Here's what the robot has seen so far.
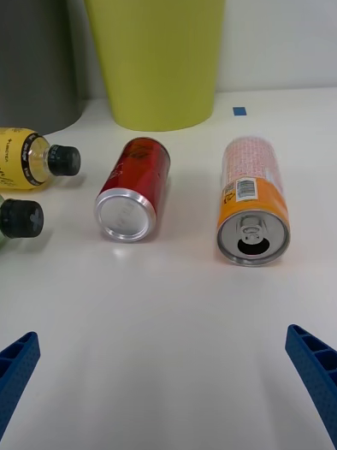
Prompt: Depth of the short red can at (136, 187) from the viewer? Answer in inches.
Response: 10.4

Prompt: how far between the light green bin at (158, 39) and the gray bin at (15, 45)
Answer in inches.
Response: 7.1

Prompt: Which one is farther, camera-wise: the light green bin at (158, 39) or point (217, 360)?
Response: light green bin at (158, 39)

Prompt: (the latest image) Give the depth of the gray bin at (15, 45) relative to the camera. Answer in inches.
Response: 16.6

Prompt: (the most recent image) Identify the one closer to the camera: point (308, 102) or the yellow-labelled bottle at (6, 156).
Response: yellow-labelled bottle at (6, 156)

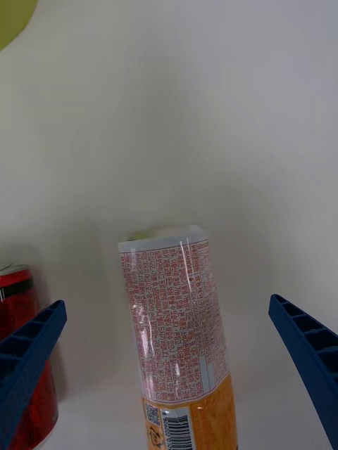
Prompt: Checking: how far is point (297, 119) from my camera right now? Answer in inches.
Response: 7.2

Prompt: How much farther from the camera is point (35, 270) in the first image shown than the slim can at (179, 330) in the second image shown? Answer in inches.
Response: 5.1

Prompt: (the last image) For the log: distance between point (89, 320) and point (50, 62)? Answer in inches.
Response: 7.2

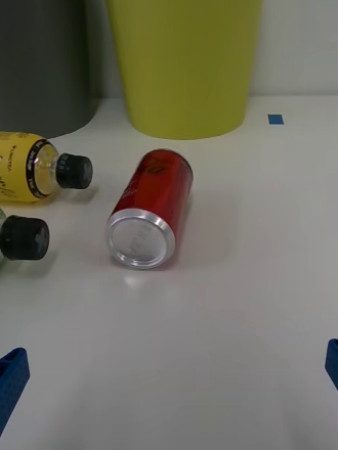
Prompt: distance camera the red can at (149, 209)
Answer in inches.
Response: 10.9

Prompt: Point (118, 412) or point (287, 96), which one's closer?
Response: point (118, 412)

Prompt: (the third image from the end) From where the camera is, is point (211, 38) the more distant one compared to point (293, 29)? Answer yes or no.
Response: No.

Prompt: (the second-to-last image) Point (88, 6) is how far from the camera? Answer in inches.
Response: 7.5

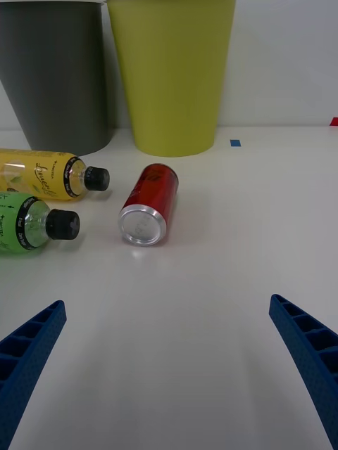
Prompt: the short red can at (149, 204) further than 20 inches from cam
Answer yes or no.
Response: No.

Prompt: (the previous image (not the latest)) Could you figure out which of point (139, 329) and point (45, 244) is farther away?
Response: point (45, 244)

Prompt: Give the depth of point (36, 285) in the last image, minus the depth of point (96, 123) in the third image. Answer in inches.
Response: -11.9

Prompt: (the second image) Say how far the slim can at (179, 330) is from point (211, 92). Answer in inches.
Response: 6.0

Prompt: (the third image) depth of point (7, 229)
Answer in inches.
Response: 11.0

